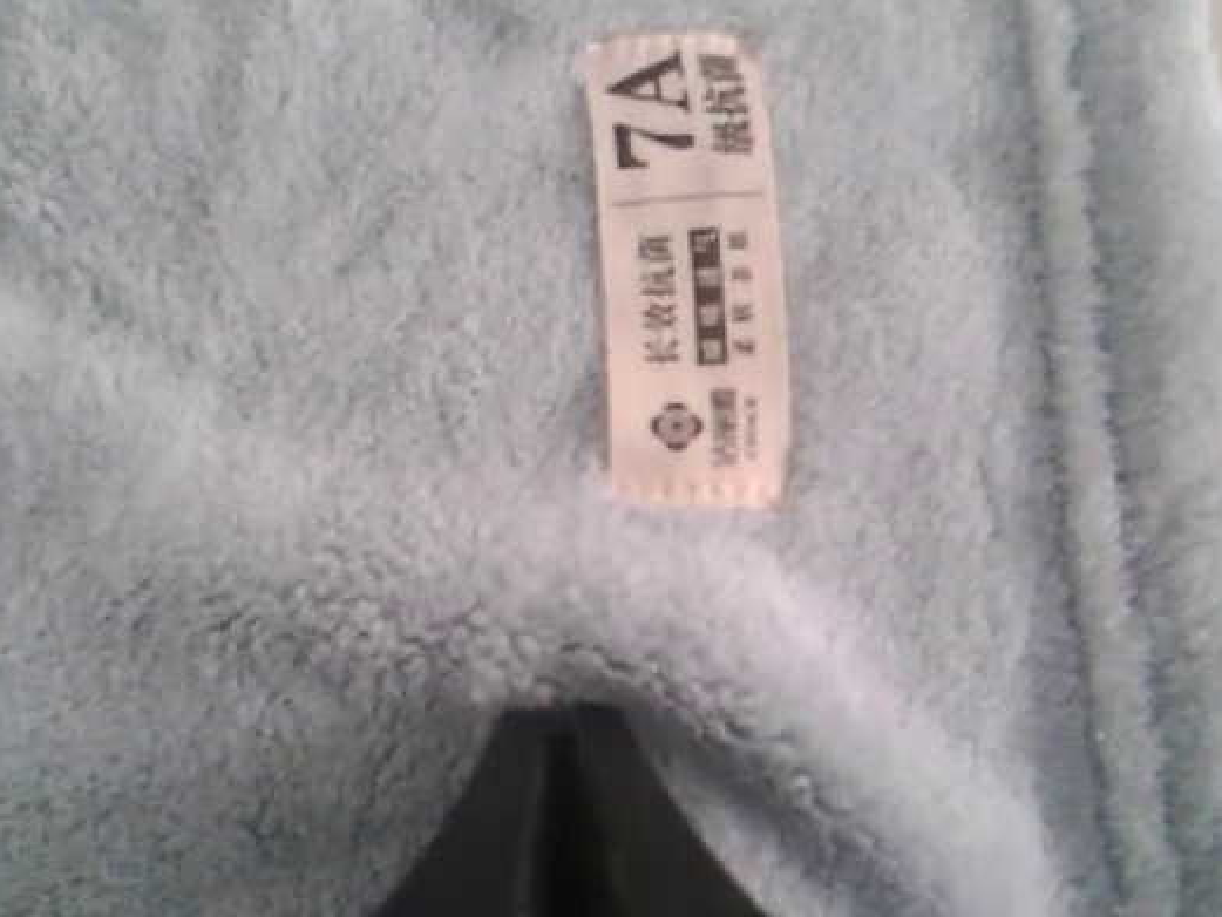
Query: How wide must the gripper open to fit around the tag? Answer in millimetres.
Result: The estimated width of the tag is 19 millimetres.
